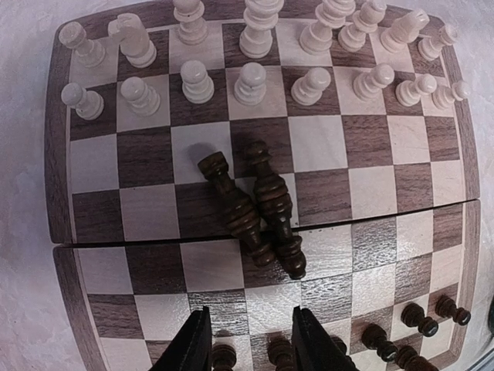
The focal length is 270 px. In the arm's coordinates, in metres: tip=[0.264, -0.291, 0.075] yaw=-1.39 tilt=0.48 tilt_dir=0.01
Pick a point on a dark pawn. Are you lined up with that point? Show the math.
Dark pawn: at (242, 218)
Going straight down, the gripper lands at: (243, 284)
Offset right in the picture ≈ 0.000 m
Offset up in the picture ≈ 0.037 m
Picture right, in the arm's axes = (cos(yaw), sin(yaw)) = (cos(-1.39), sin(-1.39)) = (0.180, -0.984)
Picture up, in the arm's axes = (-sin(yaw), cos(yaw)) = (0.984, 0.180)
Move = offset right · picture right + offset up · picture up = 0.000 · (0.180, -0.984) + 0.037 · (0.984, 0.180) = (0.036, 0.007) m
Goal = tip + move = (0.264, -0.291) + (0.036, 0.007) = (0.300, -0.284) m
Length of the move = √(0.036² + 0.007²) = 0.037 m
Lined up (within 0.02 m)? 0.037 ≥ 0.02, so no
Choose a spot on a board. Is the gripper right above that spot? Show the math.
Board: at (356, 160)
Going straight down, the gripper lands at: (243, 284)
Offset right in the picture ≈ 0.063 m
Offset up in the picture ≈ 0.065 m
Picture right, in the arm's axes = (cos(yaw), sin(yaw)) = (cos(-1.39), sin(-1.39)) = (0.180, -0.984)
Picture up, in the arm's axes = (-sin(yaw), cos(yaw)) = (0.984, 0.180)
Move = offset right · picture right + offset up · picture up = 0.063 · (0.180, -0.984) + 0.065 · (0.984, 0.180) = (0.075, -0.050) m
Goal = tip + move = (0.264, -0.291) + (0.075, -0.050) = (0.339, -0.341) m
Length of the move = √(0.075² + (-0.050)²) = 0.090 m
Lined up (within 0.02 m)? 0.090 ≥ 0.02, so no
